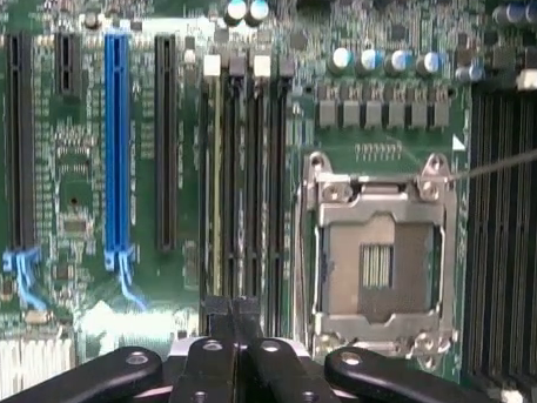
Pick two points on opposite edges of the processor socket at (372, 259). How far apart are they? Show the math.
True span ≈ 6.7 cm
Edge pixels: (314, 260), (454, 259)
Span in pixels = √((454 - 314)² + (260 - 259)²) = 140 px
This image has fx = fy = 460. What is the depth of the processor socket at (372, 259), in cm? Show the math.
Distance = focal length × true span / span in pixels = 460 × 6.7 / 140 = 22.0 cm
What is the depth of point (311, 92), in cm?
20.5
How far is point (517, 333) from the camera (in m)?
0.215
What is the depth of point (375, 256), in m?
0.209
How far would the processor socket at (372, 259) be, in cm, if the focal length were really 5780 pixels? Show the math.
Distance = focal length × true span / span in pixels = 5780 × 6.7 / 140 = 276.6 cm
